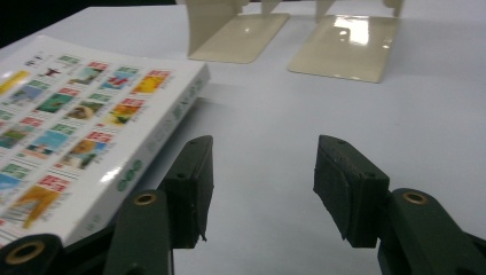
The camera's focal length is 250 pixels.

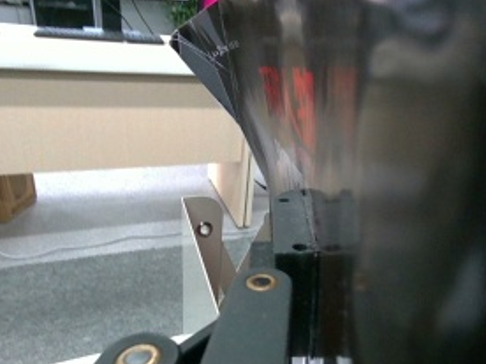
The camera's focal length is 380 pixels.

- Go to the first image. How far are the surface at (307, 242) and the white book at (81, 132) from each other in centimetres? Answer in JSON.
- {"value_cm": 16.2}
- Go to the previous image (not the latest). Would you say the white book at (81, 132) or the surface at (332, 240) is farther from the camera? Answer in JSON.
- {"value": "white book at (81, 132)"}
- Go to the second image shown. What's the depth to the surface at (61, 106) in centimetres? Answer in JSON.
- {"value_cm": 127.6}
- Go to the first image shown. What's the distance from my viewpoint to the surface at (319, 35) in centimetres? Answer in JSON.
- {"value_cm": 28.8}
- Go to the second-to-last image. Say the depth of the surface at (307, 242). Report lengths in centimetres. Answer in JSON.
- {"value_cm": 13.1}
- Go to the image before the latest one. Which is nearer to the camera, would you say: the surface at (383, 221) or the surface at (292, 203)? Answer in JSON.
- {"value": "surface at (383, 221)"}
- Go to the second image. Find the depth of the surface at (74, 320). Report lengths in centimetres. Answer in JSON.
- {"value_cm": 121.6}
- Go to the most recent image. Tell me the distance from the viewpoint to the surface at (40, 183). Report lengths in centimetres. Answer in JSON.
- {"value_cm": 198.8}
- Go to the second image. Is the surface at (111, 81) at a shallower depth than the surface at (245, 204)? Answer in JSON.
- {"value": true}
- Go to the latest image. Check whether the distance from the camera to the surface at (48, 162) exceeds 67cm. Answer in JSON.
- {"value": true}
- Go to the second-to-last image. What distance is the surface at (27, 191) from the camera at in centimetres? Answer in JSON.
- {"value_cm": 14.1}
